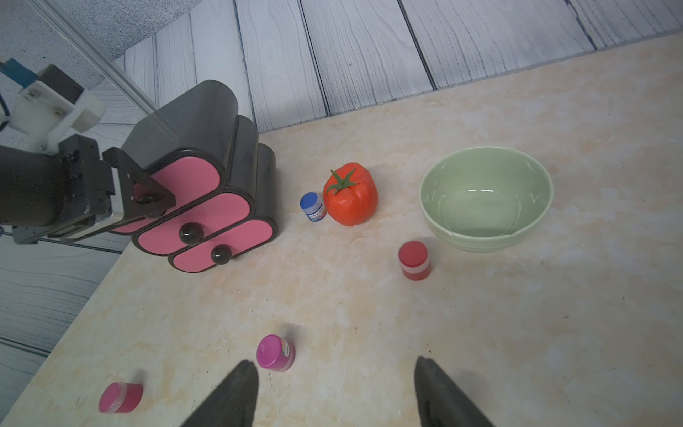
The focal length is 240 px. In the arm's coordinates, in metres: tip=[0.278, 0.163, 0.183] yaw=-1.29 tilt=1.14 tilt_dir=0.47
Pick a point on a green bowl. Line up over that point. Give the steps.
Green bowl: at (533, 207)
Spot straight below the gripper: (407, 395)
Error right in the image ≈ 0.146 m
Error up in the image ≈ 0.134 m
Image right, in the arm's axes = (cos(yaw), sin(yaw)) = (cos(-1.29), sin(-1.29)) = (0.277, -0.961)
Image up, in the arm's axes = (-sin(yaw), cos(yaw)) = (0.961, 0.277)
Move = error right * image right + error up * image up = 0.146 * (0.277, -0.961) + 0.134 * (0.961, 0.277) = (0.169, -0.103) m
Goal = tip + move = (0.278, 0.163) + (0.169, -0.103) = (0.447, 0.060) m
Length of the move = sqrt(0.169^2 + (-0.103)^2) = 0.198 m
Lined up already (within 0.02 m)? 0.198 >= 0.02, so no
